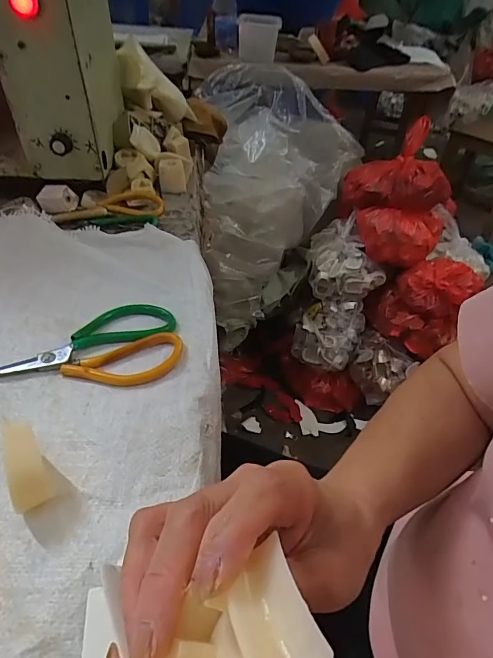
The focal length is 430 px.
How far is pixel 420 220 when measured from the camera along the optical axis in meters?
1.145

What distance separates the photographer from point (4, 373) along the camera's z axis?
385 millimetres

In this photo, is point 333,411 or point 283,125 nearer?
point 283,125

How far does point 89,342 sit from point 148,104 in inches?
19.84

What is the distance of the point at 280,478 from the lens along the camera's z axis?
0.158 m

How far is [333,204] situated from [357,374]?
49.0cm

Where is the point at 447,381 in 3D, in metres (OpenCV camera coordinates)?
(0.152, 0.039, 0.325)

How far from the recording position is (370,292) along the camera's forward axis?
1.193 meters

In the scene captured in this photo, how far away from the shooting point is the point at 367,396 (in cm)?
119.5

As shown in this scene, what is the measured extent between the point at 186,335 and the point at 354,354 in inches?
33.94

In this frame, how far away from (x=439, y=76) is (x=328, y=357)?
3.755ft

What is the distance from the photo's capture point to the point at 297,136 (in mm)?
1154

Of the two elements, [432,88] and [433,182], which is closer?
[433,182]

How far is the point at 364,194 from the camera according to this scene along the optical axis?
1.177 m

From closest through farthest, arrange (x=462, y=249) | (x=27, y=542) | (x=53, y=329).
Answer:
1. (x=27, y=542)
2. (x=53, y=329)
3. (x=462, y=249)

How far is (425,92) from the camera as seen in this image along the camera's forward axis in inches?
61.05

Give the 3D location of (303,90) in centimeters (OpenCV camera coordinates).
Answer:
(15.5, -65.2, 117.0)

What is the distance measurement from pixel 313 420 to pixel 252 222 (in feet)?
1.903

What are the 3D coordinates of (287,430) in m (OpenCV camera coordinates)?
(0.114, 0.282, 1.194)

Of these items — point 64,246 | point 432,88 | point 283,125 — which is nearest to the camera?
point 64,246

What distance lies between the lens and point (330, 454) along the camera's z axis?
114.8 cm

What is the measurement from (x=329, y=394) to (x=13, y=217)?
3.040 ft

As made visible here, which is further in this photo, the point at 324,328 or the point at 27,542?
the point at 324,328
